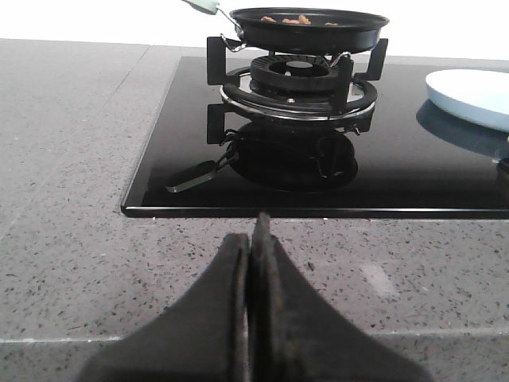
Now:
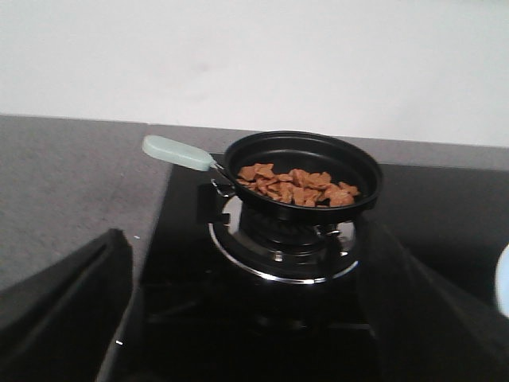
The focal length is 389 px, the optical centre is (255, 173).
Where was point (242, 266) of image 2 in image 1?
[257, 111]
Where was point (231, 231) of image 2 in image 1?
[242, 90]
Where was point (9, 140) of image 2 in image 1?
[17, 52]
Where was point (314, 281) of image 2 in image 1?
[328, 118]
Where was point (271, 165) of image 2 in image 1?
hidden
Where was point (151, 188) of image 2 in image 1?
[160, 77]
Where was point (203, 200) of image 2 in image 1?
[214, 56]
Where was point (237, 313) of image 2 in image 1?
[255, 135]
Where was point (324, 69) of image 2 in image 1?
out of view
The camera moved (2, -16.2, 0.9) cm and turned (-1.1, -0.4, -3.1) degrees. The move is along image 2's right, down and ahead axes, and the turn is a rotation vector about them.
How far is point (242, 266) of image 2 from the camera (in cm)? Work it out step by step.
Same point in image 1: (257, 111)
Lens distortion: small
With the camera's turn undone = (257, 111) rotated by (1.1, 0.4, 3.1) degrees = (263, 104)
Shift in y = 104 - 266 = -162 px
Pixels from centre = 104 - 173 = -69 px
Depth = (focal length * move down - pixels from centre * move ahead) / shift = (389 * (-16.2) - (-69) * 0.9) / (-162) = (-6301.8 - (-62.1)) / (-162) = -6239.7 / (-162) = 38.5 cm
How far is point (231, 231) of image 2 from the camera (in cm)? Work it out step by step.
Same point in image 1: (242, 90)
Lens distortion: small
With the camera's turn undone = (242, 90) rotated by (1.1, 0.4, 3.1) degrees = (249, 82)
Shift in y = 82 - 231 = -149 px
Pixels from centre = 82 - 173 = -91 px
Depth = (focal length * move down - pixels from centre * move ahead) / shift = (389 * (-16.2) - (-91) * 0.9) / (-149) = (-6301.8 - (-81.9)) / (-149) = -6219.9 / (-149) = 41.7 cm
